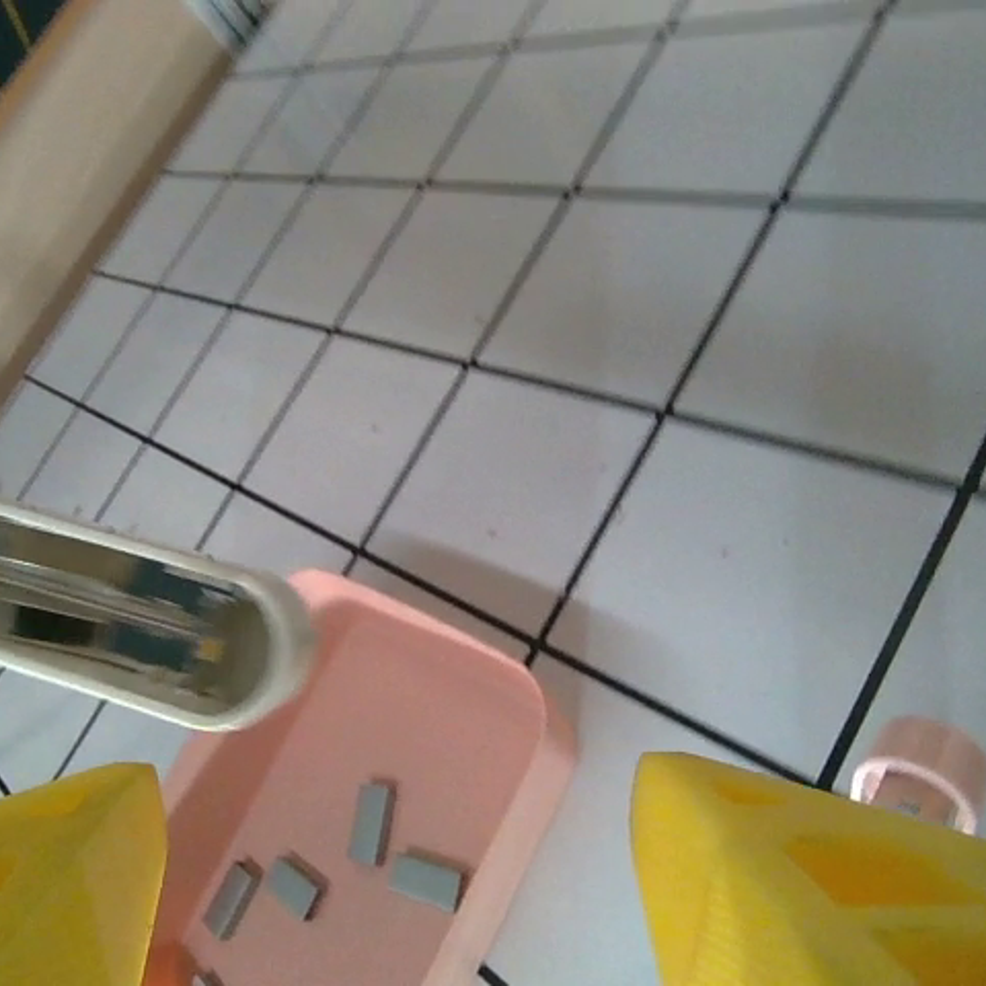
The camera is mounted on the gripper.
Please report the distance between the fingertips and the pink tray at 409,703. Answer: About 8.8 in.
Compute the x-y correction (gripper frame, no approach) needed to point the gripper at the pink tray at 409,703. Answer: Right: 0.4 in; down: 5.4 in.
